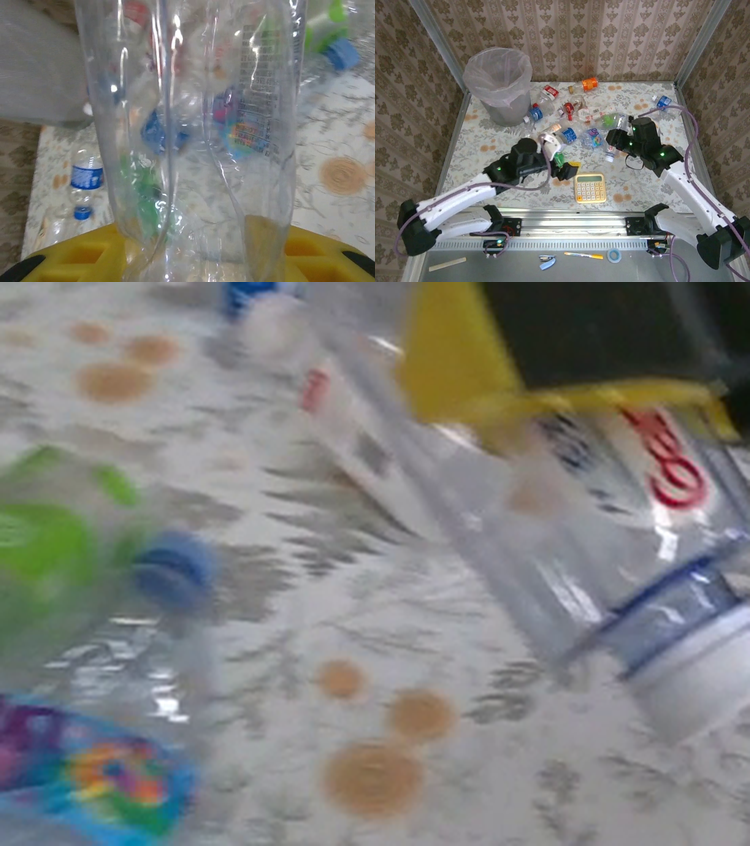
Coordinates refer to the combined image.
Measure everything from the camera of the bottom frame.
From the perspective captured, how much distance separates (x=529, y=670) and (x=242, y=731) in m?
0.131

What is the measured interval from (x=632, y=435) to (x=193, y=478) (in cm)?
37.9

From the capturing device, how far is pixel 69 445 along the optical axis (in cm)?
56.8

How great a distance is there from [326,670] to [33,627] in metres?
0.119

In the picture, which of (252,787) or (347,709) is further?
(347,709)

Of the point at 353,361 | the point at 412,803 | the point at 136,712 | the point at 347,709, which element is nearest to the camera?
the point at 353,361

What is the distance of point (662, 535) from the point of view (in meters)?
0.201

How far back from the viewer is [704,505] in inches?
7.88

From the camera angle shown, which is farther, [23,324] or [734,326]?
[23,324]

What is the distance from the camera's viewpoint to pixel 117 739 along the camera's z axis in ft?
1.196

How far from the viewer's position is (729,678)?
19.9 cm

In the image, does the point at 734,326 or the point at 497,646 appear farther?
the point at 497,646

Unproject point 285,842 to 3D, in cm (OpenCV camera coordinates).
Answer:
(-3.3, 10.4, 39.1)

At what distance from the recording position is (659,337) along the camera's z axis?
179 mm

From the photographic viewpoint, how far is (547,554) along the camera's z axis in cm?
21.1

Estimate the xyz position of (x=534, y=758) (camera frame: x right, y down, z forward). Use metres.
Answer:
(0.067, 0.081, 0.432)

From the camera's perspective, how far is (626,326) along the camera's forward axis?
0.598ft

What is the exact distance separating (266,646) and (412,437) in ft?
0.852

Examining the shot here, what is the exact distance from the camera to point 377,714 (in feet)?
1.458

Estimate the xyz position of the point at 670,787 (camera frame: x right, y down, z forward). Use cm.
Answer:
(12.3, 9.3, 42.5)

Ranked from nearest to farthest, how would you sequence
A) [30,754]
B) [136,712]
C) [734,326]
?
1. [734,326]
2. [30,754]
3. [136,712]

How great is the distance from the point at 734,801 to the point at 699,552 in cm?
25.9

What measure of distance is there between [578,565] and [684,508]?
0.023 metres
